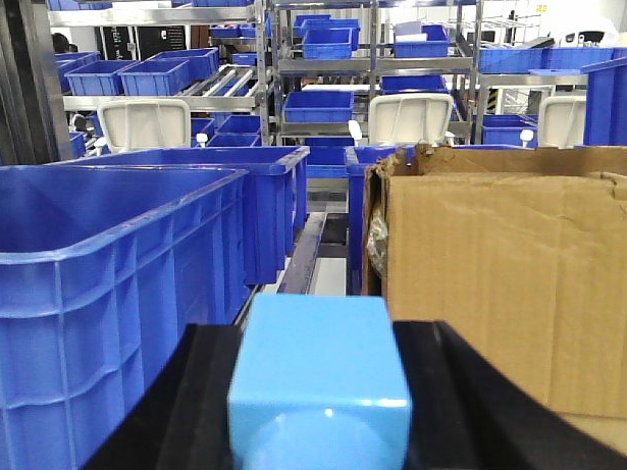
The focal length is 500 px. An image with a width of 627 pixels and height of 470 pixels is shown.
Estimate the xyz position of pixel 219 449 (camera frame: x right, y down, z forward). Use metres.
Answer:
(-0.014, 0.031, 0.074)

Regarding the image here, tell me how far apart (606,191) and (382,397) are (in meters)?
0.288

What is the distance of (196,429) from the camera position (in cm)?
7.8

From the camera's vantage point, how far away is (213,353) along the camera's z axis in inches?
3.79

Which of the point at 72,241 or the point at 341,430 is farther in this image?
the point at 72,241

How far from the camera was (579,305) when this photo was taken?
327 millimetres

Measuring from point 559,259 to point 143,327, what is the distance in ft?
0.902

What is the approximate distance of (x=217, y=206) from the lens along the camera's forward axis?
510 mm

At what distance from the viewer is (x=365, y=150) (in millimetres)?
960

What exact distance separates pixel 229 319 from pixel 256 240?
0.458ft

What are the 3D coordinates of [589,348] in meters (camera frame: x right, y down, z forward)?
(0.181, 0.074, 0.332)

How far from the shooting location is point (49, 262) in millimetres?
240

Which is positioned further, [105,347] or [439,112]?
[439,112]

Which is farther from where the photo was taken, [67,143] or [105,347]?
[67,143]

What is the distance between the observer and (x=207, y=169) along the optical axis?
0.626m

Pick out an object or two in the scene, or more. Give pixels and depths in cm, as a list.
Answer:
- light blue block (318,351): 9.1 cm
- large blue bin (100,290): 27.0 cm
- cardboard box (507,280): 33.3 cm

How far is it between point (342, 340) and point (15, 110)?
97.4 centimetres

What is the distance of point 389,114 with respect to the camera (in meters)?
2.538
